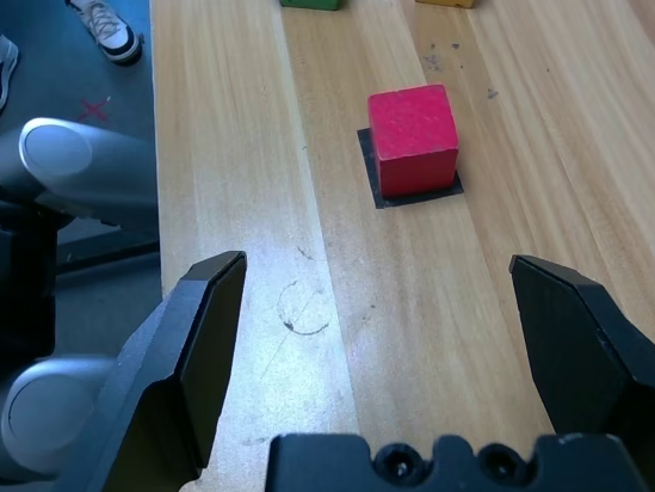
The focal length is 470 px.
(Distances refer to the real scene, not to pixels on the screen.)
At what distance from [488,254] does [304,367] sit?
11.0 cm

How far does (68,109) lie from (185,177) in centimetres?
141.9

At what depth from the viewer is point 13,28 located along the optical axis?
1.631 m

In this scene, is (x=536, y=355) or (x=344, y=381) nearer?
(x=536, y=355)

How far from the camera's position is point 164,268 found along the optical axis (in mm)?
259

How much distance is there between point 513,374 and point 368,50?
214 mm

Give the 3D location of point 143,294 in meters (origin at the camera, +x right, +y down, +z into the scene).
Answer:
(-0.447, 0.118, 1.143)

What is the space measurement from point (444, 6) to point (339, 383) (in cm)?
25.1

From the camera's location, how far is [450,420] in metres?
0.211

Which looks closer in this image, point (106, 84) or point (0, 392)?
point (0, 392)

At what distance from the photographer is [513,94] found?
275 millimetres

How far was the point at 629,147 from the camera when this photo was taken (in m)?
0.252

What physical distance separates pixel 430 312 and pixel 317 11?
0.220 m

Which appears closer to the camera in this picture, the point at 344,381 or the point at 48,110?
the point at 344,381

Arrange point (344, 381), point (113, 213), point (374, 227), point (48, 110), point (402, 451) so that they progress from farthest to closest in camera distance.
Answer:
point (48, 110) > point (113, 213) > point (374, 227) > point (344, 381) > point (402, 451)

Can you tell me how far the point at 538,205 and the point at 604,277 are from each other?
0.159ft

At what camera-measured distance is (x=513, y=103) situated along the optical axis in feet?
0.894

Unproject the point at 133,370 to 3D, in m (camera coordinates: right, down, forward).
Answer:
(-0.034, 0.022, 0.081)

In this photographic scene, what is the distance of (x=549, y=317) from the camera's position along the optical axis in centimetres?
10.5

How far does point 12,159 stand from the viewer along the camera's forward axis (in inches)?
16.63

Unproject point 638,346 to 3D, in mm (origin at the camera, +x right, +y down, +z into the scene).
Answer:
(56, 18, 82)

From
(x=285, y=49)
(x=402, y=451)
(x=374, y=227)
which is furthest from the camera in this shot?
(x=285, y=49)

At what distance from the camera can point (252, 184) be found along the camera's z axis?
0.896 ft
